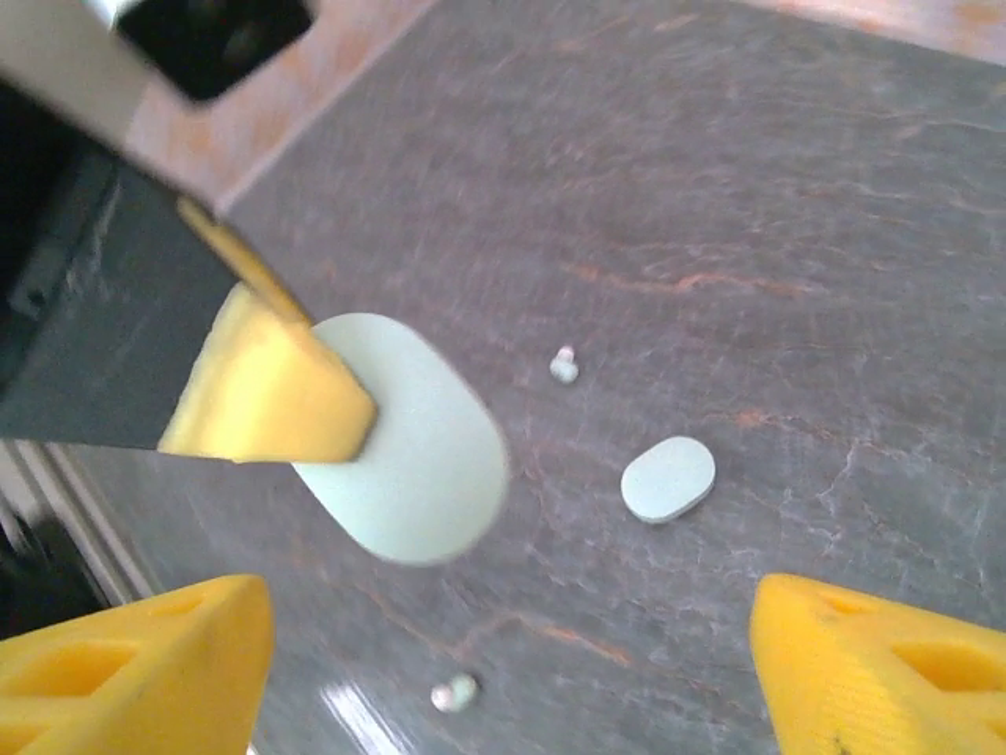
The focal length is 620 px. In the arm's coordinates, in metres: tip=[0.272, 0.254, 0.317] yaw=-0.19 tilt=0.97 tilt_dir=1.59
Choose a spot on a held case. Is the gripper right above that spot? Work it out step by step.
Held case: pixel (409, 449)
Spot straight below the gripper: (663, 671)
Error right in the picture ~ -0.027 m
Error up in the picture ~ 0.035 m
Picture right, in the arm's axes = (cos(yaw), sin(yaw)) = (cos(-0.19), sin(-0.19)) = (0.982, -0.189)
Picture up, in the arm's axes = (-sin(yaw), cos(yaw)) = (0.189, 0.982)
Move = error right * picture right + error up * picture up = -0.027 * (0.982, -0.189) + 0.035 * (0.189, 0.982) = (-0.020, 0.039) m
Goal = tip + move = (0.272, 0.254) + (-0.020, 0.039) = (0.252, 0.293) m
Distance to move = sqrt((-0.020)**2 + 0.039**2) = 0.044 m
Lined up (within 0.02 m)? 0.044 >= 0.02, so no
